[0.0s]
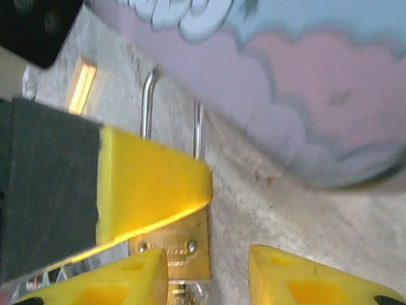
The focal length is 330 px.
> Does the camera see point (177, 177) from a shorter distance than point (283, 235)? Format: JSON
{"result": true}
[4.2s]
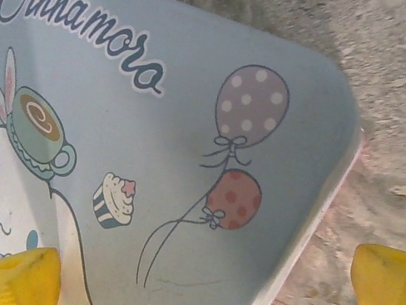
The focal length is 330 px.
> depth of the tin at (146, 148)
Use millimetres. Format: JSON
{"result_mm": 86}
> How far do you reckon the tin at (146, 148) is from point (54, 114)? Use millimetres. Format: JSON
{"result_mm": 36}
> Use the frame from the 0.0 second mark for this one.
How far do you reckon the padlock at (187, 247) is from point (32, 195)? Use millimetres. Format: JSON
{"result_mm": 51}
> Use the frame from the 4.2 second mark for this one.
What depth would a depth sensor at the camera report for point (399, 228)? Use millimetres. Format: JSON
{"result_mm": 117}
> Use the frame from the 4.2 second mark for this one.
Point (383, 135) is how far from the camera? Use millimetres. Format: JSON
{"result_mm": 120}
